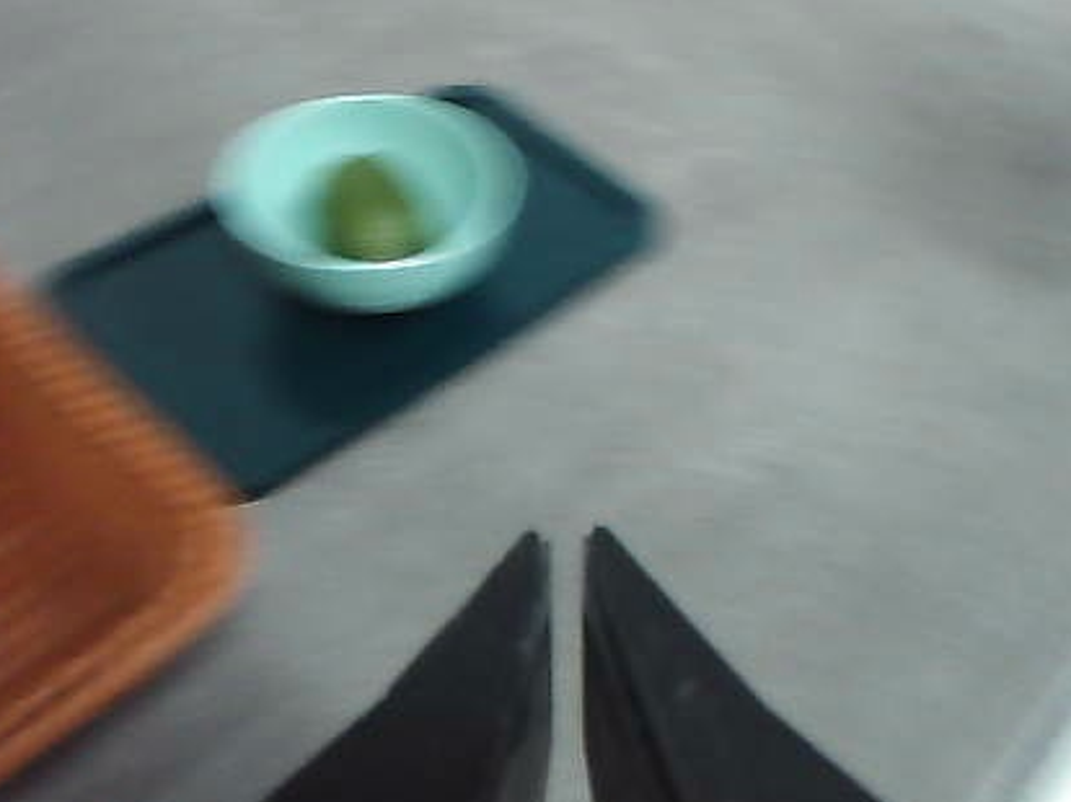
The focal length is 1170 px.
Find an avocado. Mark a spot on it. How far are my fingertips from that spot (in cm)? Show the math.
Where the fingertips would meet: pixel (577, 565), depth ≈ 12.3 cm
Avocado: pixel (373, 223), depth ≈ 53.6 cm
Forward = object depth - fingertip depth = 53.6 - 12.3 = 41.3 cm
Right of the fingertips ≈ -9.0 cm
Down from the fingertips ≈ -5.7 cm
Total distance = √(forward² + right² + down²) = √(41.3² + (-9.0)² + (-5.7)²) = 42.7 cm
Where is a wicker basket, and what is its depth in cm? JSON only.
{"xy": [73, 547], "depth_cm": 44.3}
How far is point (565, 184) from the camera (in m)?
0.62
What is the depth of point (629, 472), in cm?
49.3
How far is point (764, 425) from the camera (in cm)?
51.4
